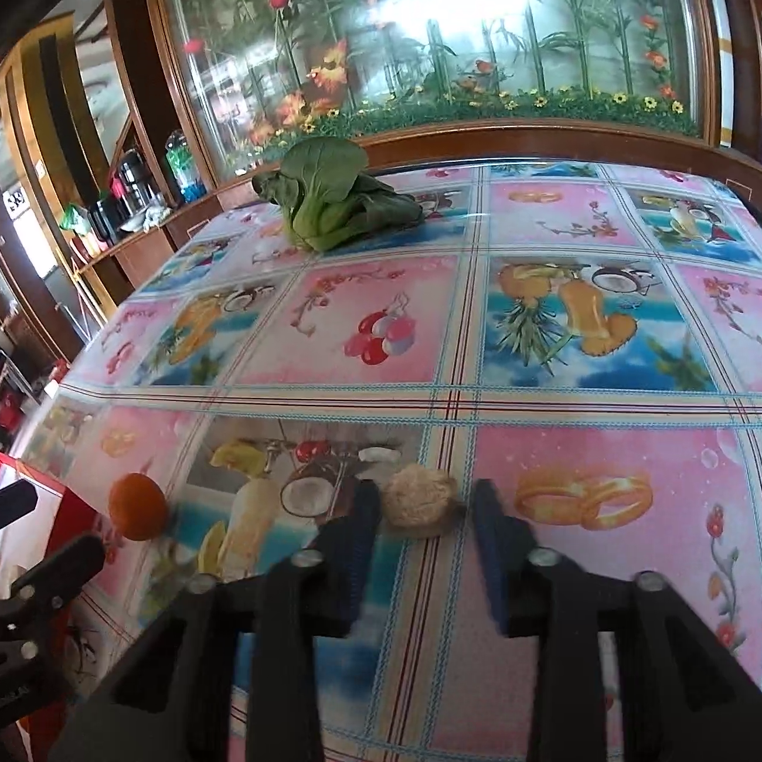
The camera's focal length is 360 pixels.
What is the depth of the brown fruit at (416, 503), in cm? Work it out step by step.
Actual size ≈ 2.2 cm
Opposite edges: (409, 531), (427, 468)
Size in the image = √((427 − 409)² + (531 − 468)²) = 66 px
Depth = focal length × actual size / size in the image = 360 × 2.2 / 66 = 12.0 cm
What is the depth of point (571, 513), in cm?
11.7
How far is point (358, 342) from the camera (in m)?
0.198
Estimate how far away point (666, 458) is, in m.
0.121
